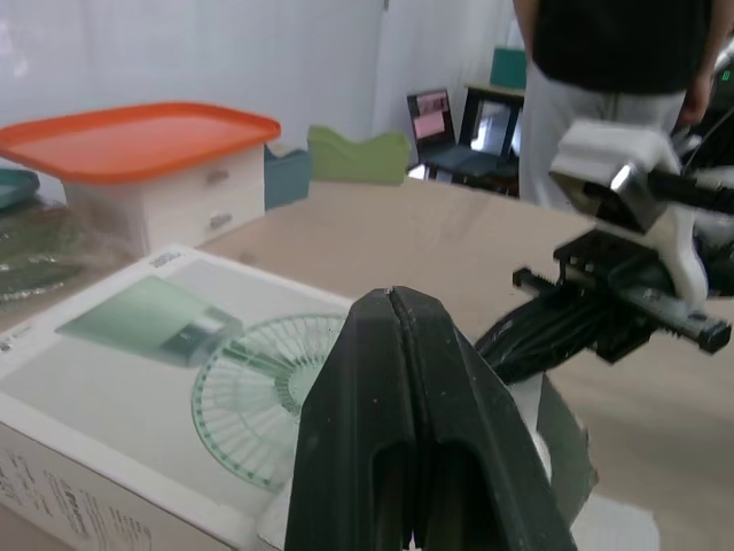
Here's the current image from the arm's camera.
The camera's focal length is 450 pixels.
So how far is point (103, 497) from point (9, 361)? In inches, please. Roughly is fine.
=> 3
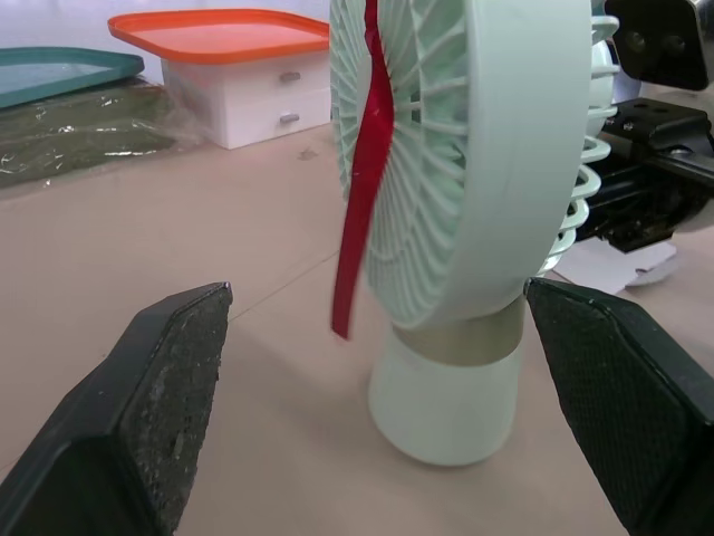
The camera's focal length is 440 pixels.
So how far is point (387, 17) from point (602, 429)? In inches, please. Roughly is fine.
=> 4
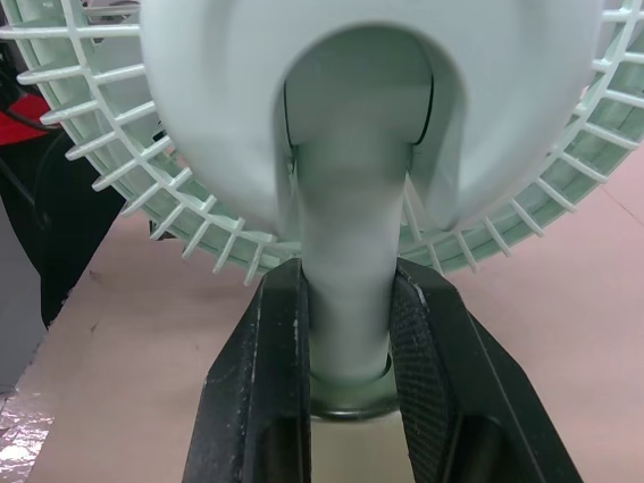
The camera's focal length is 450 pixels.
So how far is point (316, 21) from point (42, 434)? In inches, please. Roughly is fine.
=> 9
